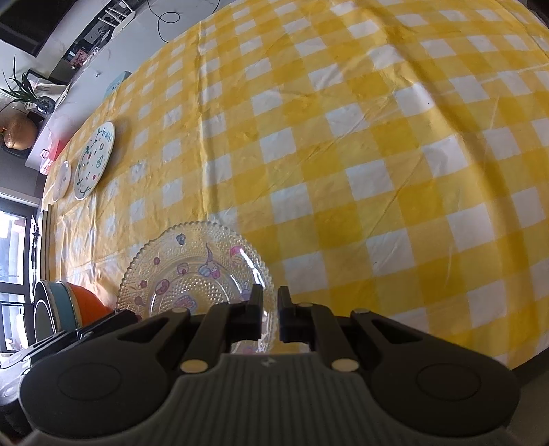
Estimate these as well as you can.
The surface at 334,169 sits 191 mm from the camera.
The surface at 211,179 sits 239 mm from the camera.
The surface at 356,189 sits 181 mm from the camera.
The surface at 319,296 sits 178 mm from the camera.
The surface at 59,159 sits 507 mm from the camera.
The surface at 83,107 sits 1296 mm from the camera.
